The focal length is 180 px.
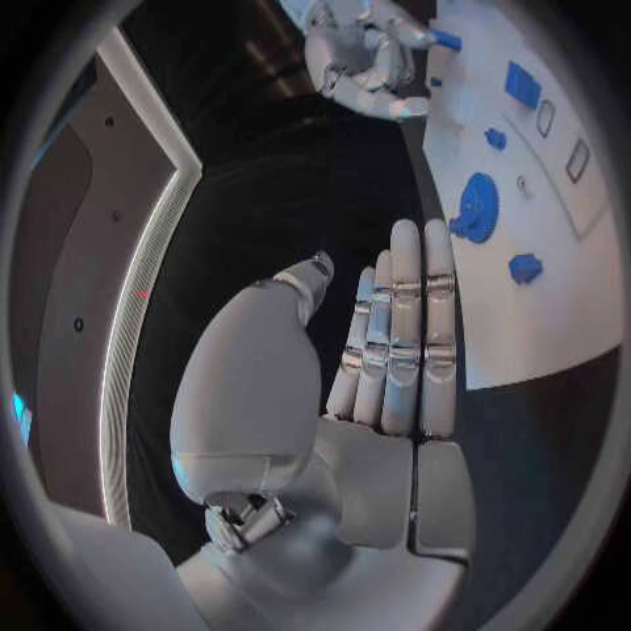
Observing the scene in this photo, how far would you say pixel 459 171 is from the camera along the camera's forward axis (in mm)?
170

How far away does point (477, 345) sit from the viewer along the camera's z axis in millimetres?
151
